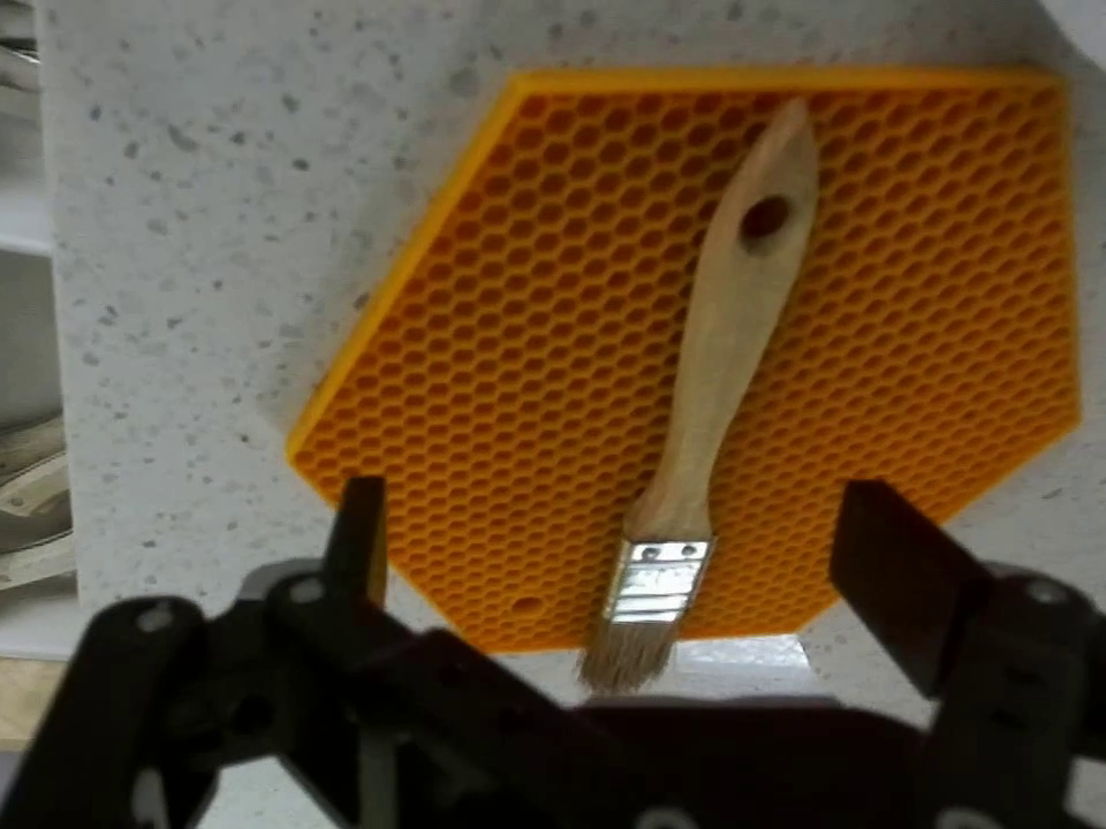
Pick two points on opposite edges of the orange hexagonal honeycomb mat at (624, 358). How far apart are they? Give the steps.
Actual size ≈ 16.7 cm
Opposite edges: (332, 367), (1076, 346)
Size in the image = √((1076 − 332)² + (367 − 346)²) = 744 px
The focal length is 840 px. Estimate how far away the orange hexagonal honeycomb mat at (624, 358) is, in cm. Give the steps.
Distance from the camera = focal length × actual size / size in the image = 840 × 16.7 / 744 = 18.9 cm
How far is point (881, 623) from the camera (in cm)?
14.3
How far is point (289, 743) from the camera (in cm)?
11.6
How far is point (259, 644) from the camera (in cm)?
11.2
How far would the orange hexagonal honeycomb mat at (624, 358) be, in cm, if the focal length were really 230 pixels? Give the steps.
Distance from the camera = focal length × actual size / size in the image = 230 × 16.7 / 744 = 5.2 cm
